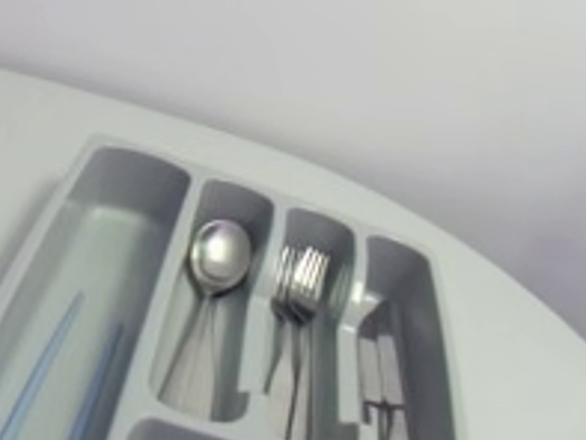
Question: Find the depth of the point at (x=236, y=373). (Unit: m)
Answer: Roughly 0.396 m

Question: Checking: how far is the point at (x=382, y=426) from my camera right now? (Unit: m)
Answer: Roughly 0.426 m

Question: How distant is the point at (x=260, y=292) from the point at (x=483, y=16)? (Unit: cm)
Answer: Roughly 41.3 cm

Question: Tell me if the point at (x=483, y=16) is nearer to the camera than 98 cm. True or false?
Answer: True

